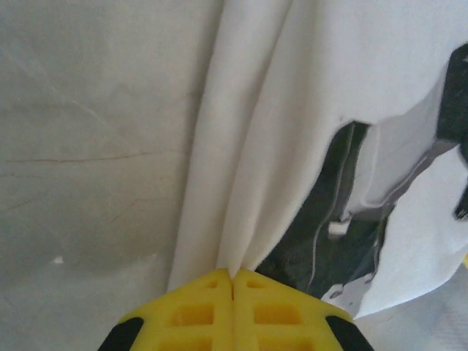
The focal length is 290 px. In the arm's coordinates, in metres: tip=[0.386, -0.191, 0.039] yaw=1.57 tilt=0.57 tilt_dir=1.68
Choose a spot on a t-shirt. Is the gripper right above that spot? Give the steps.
T-shirt: at (256, 146)
Where the gripper would land: (206, 256)
Offset right in the image: about 0.013 m
Offset up in the image: about 0.043 m
Image right, in the arm's axes = (cos(yaw), sin(yaw)) = (cos(1.57), sin(1.57)) = (0.001, 1.000)
Image up, in the arm's axes = (-sin(yaw), cos(yaw)) = (-1.000, 0.001)
Move = offset right * image right + offset up * image up = 0.013 * (0.001, 1.000) + 0.043 * (-1.000, 0.001) = (-0.043, 0.013) m
New position = tip + move = (0.386, -0.191) + (-0.043, 0.013) = (0.343, -0.178) m
Length of the move = sqrt((-0.043)^2 + 0.013^2) = 0.045 m
Lined up (within 0.02 m)? 0.045 >= 0.02, so no
